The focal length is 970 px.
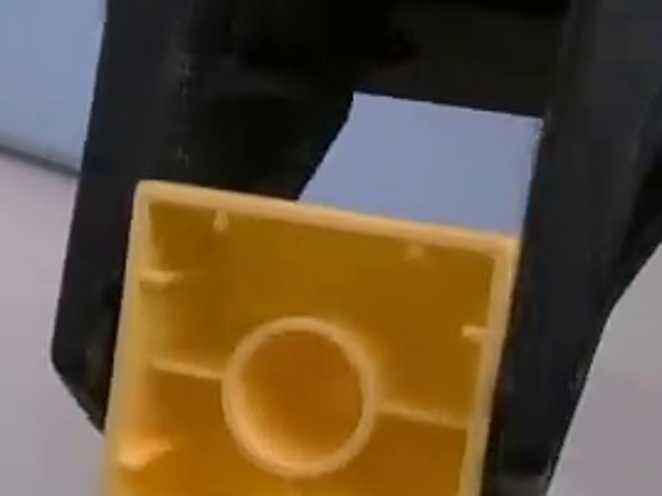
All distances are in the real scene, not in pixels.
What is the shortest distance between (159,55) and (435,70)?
0.066 meters

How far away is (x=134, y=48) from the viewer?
0.088m

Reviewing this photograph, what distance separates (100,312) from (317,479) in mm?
24

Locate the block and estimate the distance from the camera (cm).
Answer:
(285, 492), 8.1 cm

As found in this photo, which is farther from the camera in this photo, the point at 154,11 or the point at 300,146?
the point at 300,146

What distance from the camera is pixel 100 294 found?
0.084 meters

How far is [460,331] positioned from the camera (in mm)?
75

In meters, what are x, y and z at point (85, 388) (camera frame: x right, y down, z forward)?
(-0.021, 0.012, 0.084)

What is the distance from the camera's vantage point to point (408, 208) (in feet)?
1.842

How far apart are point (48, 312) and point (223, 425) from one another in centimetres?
36.2

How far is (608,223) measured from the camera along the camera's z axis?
2.99 inches

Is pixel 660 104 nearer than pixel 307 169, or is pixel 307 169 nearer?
pixel 660 104

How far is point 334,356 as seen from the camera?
0.078 m

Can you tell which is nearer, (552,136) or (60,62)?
(552,136)

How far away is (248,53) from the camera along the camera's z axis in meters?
0.106

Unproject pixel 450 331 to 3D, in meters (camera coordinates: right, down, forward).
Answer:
(0.010, 0.007, 0.076)

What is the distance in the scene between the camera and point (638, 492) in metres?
0.437

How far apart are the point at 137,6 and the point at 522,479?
0.176 feet
